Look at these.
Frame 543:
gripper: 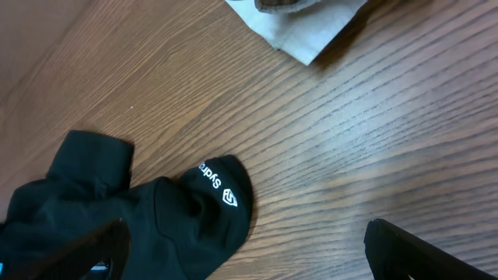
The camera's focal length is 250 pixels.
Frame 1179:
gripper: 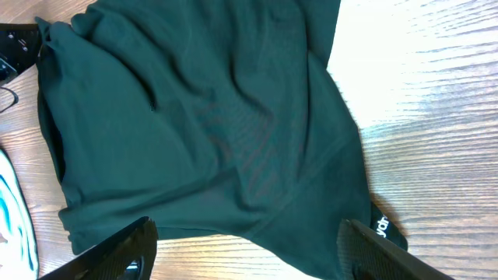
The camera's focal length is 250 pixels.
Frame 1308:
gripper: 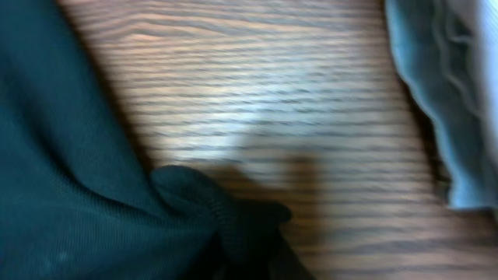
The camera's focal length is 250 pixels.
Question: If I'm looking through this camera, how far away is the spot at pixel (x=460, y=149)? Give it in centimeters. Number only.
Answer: 7.9

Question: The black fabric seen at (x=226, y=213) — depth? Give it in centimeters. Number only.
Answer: 9.0

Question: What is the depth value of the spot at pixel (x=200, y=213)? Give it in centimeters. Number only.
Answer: 9.8

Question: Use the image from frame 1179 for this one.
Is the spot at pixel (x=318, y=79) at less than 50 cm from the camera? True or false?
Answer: true

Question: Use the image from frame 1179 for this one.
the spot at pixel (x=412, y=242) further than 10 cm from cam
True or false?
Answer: true

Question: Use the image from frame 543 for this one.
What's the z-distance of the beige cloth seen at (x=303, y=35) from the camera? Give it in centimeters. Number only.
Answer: 18.8

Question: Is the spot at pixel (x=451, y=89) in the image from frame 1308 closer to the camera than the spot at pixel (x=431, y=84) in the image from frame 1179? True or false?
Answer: true

